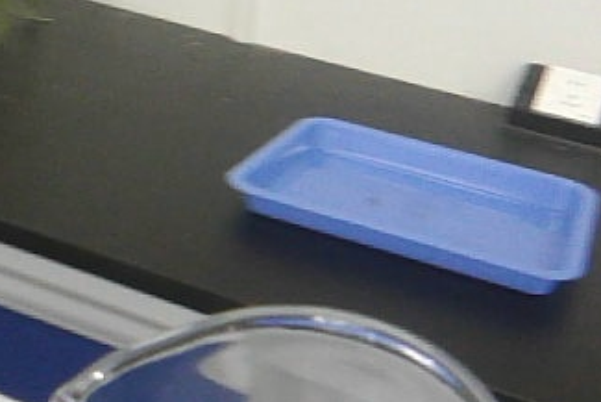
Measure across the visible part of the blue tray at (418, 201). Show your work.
Physical size ≈ 33.7 cm
Edge pixels: (250, 156), (591, 247)
Size in pixels = √((591 - 250)² + (247 - 156)²) = 353 px
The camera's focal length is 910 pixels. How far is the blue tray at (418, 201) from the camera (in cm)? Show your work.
Depth = focal length × physical size / size in pixels = 910 × 33.7 / 353 = 86.9 cm
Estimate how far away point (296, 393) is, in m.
0.124
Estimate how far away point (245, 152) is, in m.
1.002
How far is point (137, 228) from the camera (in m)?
0.803
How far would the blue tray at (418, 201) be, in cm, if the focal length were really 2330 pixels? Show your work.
Depth = focal length × physical size / size in pixels = 2330 × 33.7 / 353 = 222.4 cm
